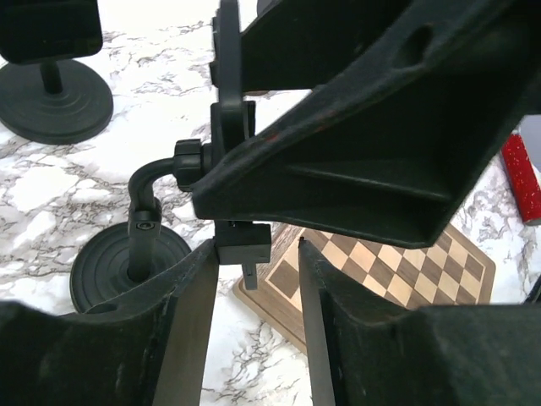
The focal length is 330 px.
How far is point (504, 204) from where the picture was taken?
61.0 cm
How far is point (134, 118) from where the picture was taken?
39.2 cm
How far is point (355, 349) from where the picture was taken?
4.8 cm
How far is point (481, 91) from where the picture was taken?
7.5 cm
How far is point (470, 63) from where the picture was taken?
6.4 cm
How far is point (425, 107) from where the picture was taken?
8.2 cm
